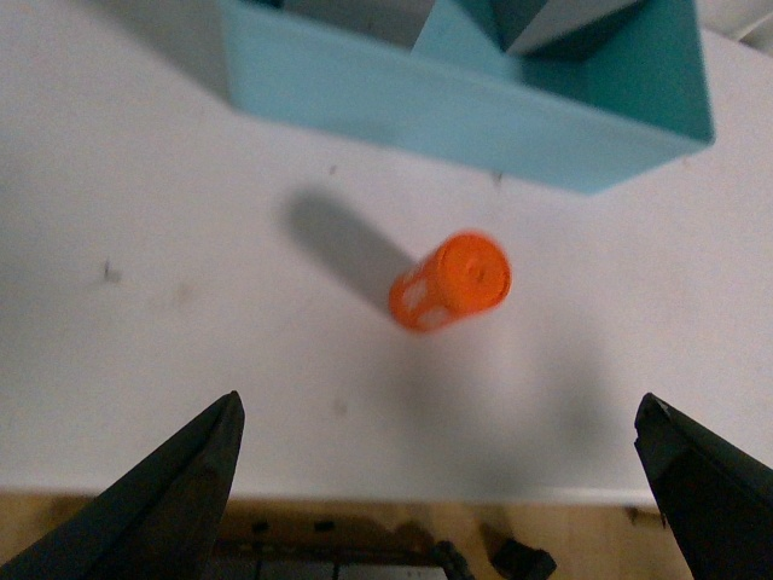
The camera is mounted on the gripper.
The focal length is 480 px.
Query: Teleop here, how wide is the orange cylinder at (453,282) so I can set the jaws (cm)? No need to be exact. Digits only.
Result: 4
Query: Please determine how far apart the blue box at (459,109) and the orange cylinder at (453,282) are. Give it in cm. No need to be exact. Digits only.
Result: 12
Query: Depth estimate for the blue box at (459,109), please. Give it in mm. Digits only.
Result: 293
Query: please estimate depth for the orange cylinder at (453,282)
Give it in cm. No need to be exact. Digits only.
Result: 25
